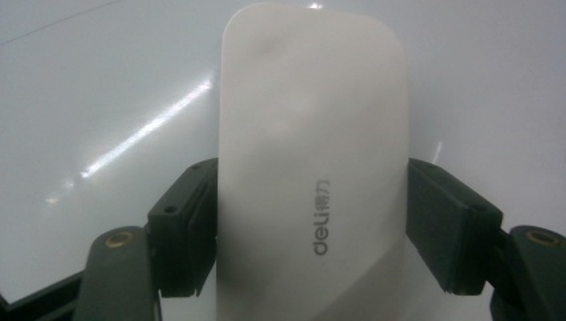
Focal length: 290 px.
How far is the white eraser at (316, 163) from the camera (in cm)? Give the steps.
Physical size: about 6.0 cm
Edges: (219, 162), (404, 164)
Size in the image = sqrt((404 - 219)^2 + (164 - 162)^2) = 185 px
Distance = focal length * physical size / size in the image = 290 * 6.0 / 185 = 9.4 cm
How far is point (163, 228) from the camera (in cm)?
6.8
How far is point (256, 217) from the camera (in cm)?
8.8
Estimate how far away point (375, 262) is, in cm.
9.3
